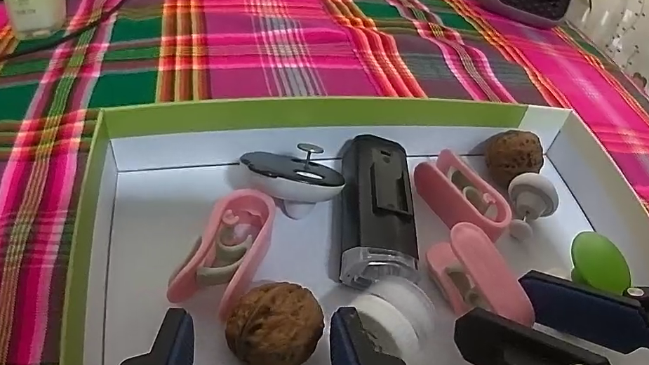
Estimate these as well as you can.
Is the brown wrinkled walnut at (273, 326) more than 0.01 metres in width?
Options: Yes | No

Yes

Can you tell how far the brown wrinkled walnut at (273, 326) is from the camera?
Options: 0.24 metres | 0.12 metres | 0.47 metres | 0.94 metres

0.12 metres

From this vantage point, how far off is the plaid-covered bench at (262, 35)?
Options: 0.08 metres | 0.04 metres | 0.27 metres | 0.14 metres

0.27 metres

